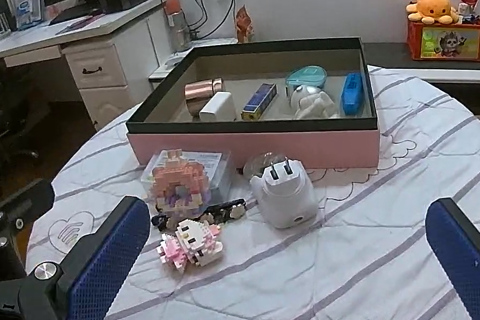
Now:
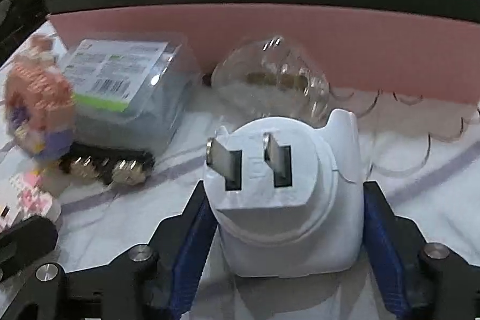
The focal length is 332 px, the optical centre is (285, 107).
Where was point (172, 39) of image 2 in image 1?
[221, 151]
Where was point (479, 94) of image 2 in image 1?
[376, 162]
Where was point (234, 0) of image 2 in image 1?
[255, 131]
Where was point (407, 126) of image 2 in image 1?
[341, 181]
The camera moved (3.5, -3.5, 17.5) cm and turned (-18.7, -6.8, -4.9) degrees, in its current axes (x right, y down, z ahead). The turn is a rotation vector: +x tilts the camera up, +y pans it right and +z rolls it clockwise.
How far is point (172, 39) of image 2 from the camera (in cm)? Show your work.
Same point in image 1: (221, 151)
Lens distortion: too large to triangulate
Depth by eye ≈ 16.5 cm
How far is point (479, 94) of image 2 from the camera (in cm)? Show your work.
Same point in image 1: (376, 162)
Lens distortion: too large to triangulate
Depth by eye ≈ 14.5 cm
